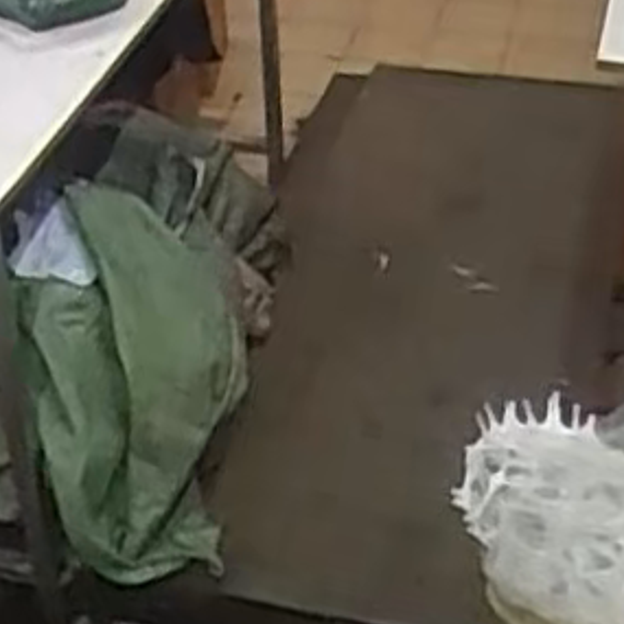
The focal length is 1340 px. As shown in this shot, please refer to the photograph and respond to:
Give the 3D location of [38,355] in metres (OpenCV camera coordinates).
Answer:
(-0.386, 0.061, 1.905)

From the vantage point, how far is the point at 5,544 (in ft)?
6.535

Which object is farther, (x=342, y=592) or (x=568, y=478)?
(x=342, y=592)

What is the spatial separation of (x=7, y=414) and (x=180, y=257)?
344mm

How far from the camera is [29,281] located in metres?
1.939

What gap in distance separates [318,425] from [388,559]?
0.986 feet

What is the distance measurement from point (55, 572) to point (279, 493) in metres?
0.352

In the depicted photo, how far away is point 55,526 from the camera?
1.967m

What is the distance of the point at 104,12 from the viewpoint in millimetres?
2027

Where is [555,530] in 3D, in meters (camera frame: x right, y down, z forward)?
(0.203, 0.181, 1.144)

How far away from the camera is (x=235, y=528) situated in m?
2.068

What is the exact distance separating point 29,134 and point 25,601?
28.02 inches

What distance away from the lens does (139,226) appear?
2.004m

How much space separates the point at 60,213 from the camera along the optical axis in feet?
6.577

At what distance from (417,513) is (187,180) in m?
0.629

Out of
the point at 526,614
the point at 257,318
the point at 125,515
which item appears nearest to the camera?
the point at 526,614

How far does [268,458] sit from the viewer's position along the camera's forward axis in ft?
6.982

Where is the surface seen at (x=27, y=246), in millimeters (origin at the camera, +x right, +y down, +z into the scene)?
(-416, -97, 1962)

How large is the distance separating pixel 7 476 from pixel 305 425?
0.497 metres

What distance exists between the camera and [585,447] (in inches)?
46.83

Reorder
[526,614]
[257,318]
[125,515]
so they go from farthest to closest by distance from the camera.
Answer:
[257,318]
[125,515]
[526,614]

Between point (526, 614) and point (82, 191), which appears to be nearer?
point (526, 614)

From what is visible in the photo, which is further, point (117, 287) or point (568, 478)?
point (117, 287)
